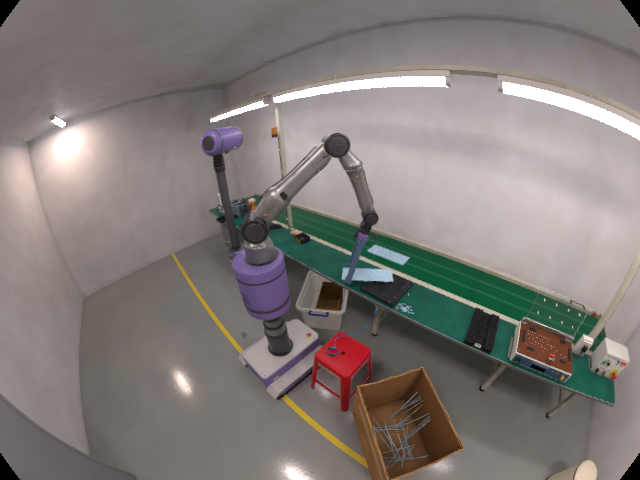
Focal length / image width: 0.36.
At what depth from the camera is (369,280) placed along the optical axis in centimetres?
138.0

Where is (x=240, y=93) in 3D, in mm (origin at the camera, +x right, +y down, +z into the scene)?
(-1206, -2223, 2884)

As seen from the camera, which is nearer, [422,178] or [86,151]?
[422,178]

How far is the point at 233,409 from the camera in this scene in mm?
1316

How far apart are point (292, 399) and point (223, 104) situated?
13.676 ft

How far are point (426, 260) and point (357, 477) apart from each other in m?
1.61

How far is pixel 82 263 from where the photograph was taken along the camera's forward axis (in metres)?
2.19

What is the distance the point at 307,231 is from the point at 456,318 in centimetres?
147.6

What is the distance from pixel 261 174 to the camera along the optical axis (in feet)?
10.75

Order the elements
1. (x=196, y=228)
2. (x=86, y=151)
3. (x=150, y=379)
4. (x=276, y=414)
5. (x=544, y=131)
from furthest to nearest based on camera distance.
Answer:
(x=196, y=228) > (x=86, y=151) > (x=150, y=379) > (x=276, y=414) > (x=544, y=131)

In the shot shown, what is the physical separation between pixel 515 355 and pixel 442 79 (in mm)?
1292

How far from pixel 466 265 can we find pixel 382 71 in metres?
1.44

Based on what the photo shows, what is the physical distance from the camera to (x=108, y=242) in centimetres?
249.9

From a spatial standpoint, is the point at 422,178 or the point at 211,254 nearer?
the point at 422,178

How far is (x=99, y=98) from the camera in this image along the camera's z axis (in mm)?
1439

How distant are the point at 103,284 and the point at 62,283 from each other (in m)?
0.85

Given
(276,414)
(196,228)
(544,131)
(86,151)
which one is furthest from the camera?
(196,228)

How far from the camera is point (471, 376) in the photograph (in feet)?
4.50

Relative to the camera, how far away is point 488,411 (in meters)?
1.06

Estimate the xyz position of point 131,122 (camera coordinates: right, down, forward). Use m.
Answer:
(-2.730, -1.702, 2.255)

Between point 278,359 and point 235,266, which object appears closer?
point 235,266

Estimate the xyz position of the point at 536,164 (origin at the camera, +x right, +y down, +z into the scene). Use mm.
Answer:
(1420, -495, 986)

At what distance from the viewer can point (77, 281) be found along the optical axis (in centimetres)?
214.7
